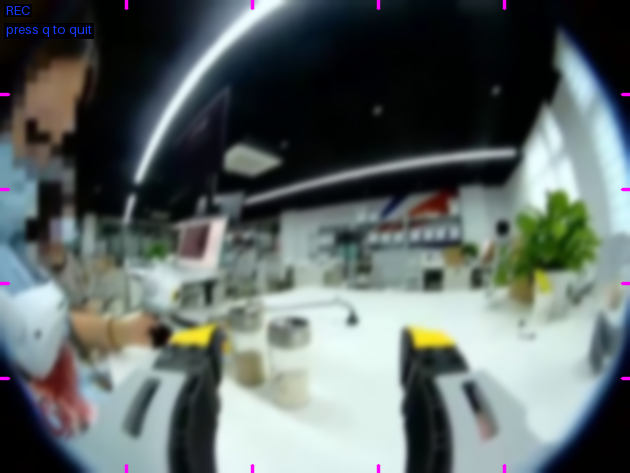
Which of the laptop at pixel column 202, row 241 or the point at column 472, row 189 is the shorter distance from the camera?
the laptop at pixel column 202, row 241
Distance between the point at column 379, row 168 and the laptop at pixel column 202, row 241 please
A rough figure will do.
351 cm
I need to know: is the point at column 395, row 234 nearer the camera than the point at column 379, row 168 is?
no
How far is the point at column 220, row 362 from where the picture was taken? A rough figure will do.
9 cm
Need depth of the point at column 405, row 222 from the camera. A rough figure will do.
481 cm
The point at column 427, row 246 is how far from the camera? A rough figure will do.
445 cm
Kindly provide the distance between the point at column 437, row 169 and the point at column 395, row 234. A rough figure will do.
193 cm
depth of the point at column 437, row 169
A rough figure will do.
392 cm
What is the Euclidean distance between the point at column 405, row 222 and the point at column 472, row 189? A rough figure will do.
201 cm
